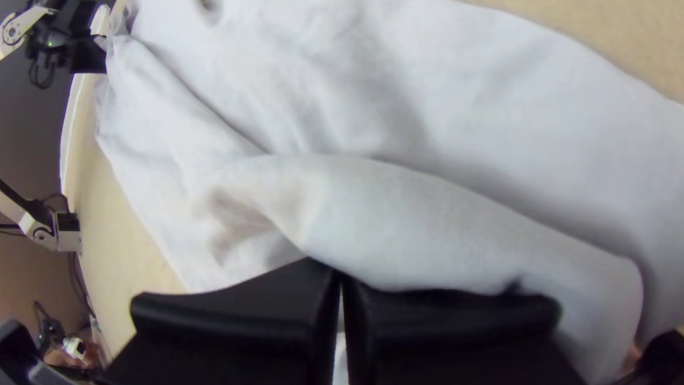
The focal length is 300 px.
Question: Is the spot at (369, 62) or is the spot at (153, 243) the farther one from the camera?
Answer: the spot at (153, 243)

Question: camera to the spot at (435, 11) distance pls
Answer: about 94 millimetres

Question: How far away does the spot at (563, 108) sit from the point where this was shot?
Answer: about 77 millimetres

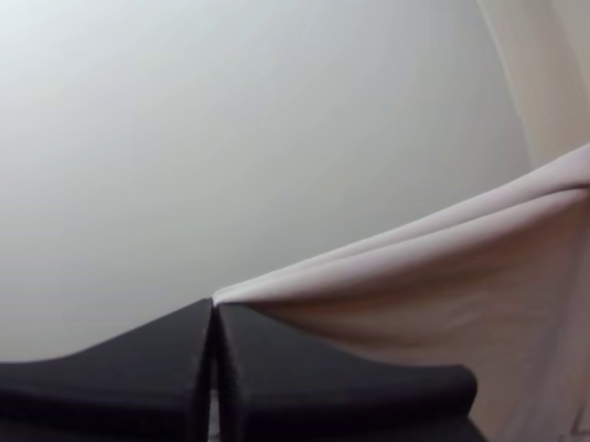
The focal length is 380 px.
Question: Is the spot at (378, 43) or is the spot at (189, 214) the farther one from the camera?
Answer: the spot at (378, 43)

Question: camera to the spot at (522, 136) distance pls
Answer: about 1075 millimetres

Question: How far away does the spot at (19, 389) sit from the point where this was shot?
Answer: about 34 millimetres

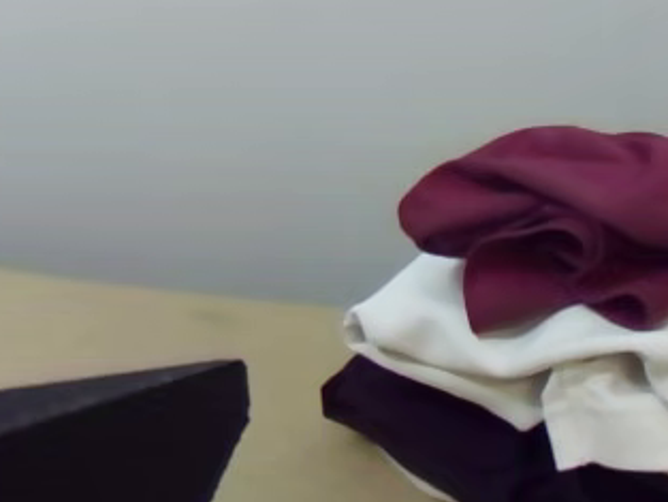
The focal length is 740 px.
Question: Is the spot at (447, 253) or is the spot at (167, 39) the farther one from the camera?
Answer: the spot at (167, 39)

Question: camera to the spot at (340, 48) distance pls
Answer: about 586 millimetres

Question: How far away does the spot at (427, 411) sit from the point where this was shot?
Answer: about 324 millimetres

